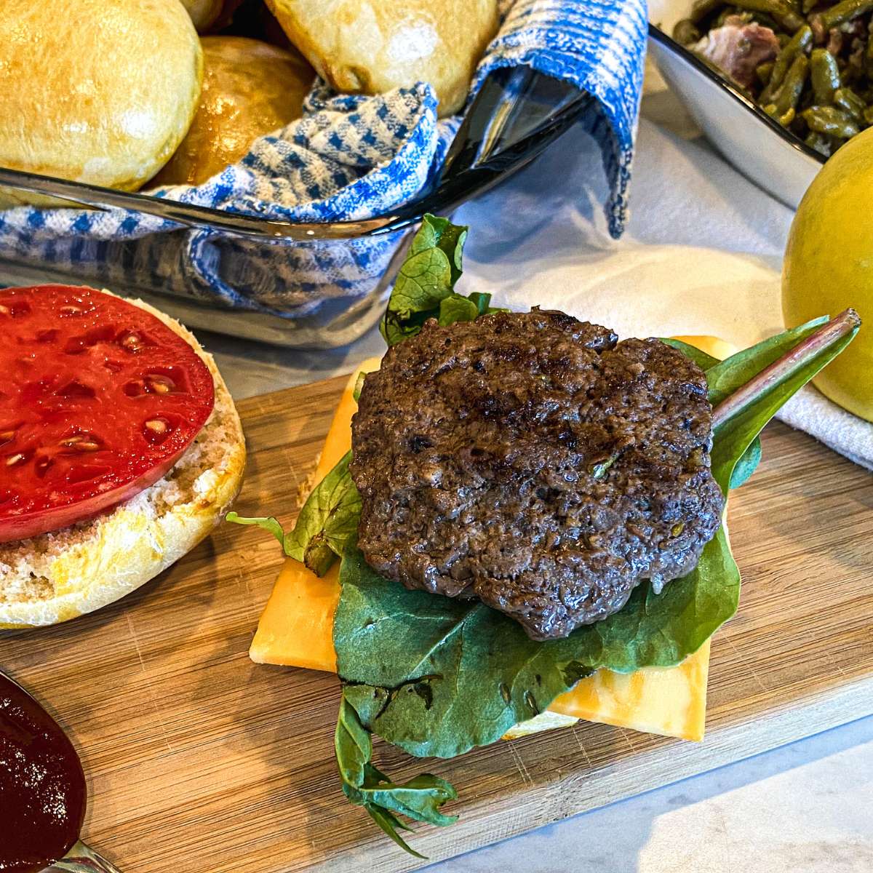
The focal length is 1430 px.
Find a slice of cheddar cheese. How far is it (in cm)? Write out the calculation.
Location: (588, 701)
Opposite edges: (284, 568), (703, 725)
Apparent size = √((703 - 284)² + (725 - 568)²) = 447 px
Physical size ≈ 11.3 cm
Distance = focal length · physical size / apparent size = 1430 · 11.3 / 447 = 36.1 cm
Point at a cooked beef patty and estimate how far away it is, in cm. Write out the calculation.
Location: (534, 466)
Opposite edges: (353, 453), (715, 481)
Apparent size = √((715 - 353)² + (481 - 453)²) = 363 px
Physical size ≈ 8.7 cm
Distance = focal length · physical size / apparent size = 1430 · 8.7 / 363 = 34.3 cm
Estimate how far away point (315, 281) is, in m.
0.44
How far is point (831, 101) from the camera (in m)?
0.48
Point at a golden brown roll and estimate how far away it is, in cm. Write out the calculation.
Location: (237, 105)
Opposite edges: (161, 185), (283, 49)
Apparent size = √((283 - 161)² + (185 - 49)²) = 183 px
Physical size ≈ 5.9 cm
Distance = focal length · physical size / apparent size = 1430 · 5.9 / 183 = 46.1 cm
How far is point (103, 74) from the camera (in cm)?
41.4
